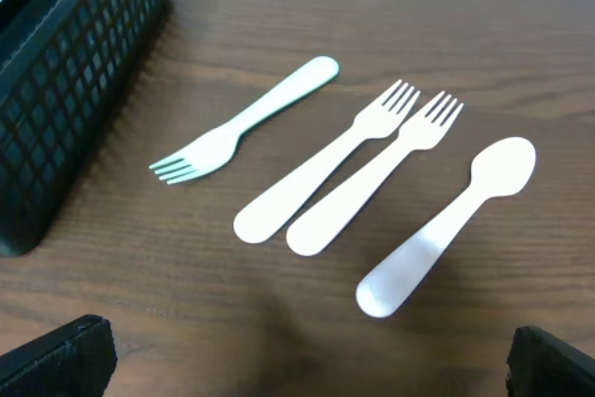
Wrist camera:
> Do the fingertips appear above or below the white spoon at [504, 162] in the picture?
In the picture, the fingertips are below the white spoon at [504, 162].
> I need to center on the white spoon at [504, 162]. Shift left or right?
From what I can see, right.
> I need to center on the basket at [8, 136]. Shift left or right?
From what I can see, left.
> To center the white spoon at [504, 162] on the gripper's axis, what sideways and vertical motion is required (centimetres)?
It's 12.7 centimetres right and 2.1 centimetres down in the gripper's frame.
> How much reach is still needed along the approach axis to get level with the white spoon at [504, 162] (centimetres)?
Still 19.0 centimetres.
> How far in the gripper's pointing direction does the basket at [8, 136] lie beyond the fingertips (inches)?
3.6 inches in the pointing direction.
